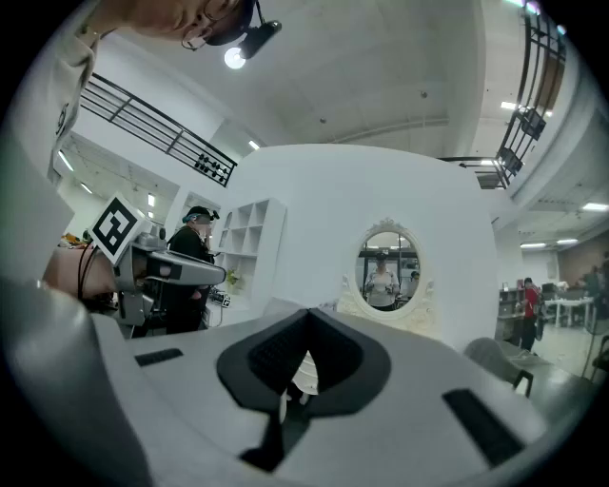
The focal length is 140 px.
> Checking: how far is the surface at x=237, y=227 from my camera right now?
roughly 1.728 m
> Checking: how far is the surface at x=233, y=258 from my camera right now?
roughly 1.765 m
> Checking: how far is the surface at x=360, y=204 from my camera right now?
roughly 1.172 m
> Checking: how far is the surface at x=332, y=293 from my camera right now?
roughly 1.091 m
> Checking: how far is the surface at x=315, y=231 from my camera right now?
roughly 1.354 m
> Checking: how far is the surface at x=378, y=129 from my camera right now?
roughly 3.606 m
